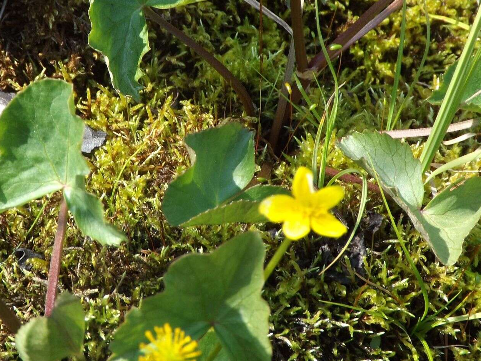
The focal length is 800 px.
How big is the depth gap between the point at (x=113, y=18) and the point at (x=221, y=265)? No need to be exact.
Answer:
approx. 8 cm
How big is the depth gap between the point at (x=420, y=101) and the point at (x=250, y=359)? No need to be exact.
Answer:
approx. 14 cm
What's the straight distance from the yellow flower located at (x=305, y=208) over to the point at (x=250, y=359)? No need to be exact.
Answer:
approx. 5 cm
More than 60 cm between the camera and the yellow flower located at (x=305, y=208)? Answer yes or no.
Answer:
no
